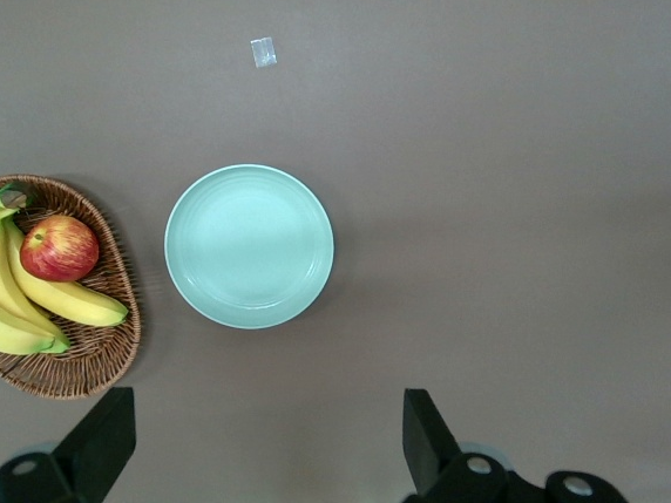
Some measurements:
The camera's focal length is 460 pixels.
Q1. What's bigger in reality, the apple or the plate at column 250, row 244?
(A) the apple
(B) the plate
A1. B

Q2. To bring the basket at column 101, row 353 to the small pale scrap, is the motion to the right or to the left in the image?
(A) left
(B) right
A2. B

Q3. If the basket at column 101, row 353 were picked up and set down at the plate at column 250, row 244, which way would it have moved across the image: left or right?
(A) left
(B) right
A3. B

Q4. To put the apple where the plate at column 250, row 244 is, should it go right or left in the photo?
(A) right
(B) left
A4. A

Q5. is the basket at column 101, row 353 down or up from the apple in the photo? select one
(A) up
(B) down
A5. B

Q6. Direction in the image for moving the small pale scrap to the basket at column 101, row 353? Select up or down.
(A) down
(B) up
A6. A

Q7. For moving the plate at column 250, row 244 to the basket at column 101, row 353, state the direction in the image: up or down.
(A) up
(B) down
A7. B

